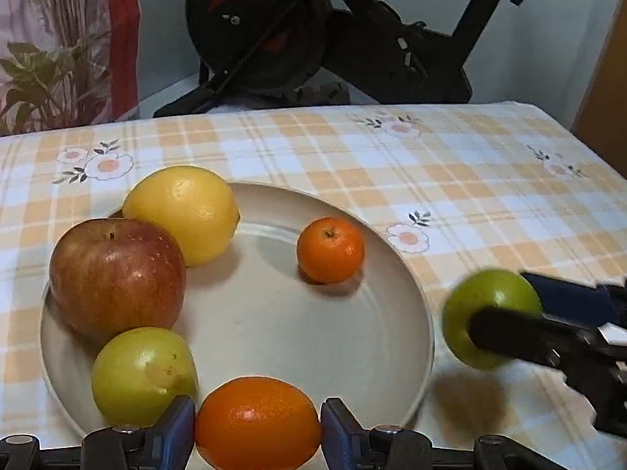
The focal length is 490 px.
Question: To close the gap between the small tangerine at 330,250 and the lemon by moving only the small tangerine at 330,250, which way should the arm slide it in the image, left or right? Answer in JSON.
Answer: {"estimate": "left"}

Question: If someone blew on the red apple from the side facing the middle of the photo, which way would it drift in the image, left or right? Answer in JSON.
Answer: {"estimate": "left"}

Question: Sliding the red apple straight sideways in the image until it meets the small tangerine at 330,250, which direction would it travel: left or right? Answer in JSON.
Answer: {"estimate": "right"}

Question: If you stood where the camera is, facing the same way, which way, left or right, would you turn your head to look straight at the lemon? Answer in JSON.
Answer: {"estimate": "left"}

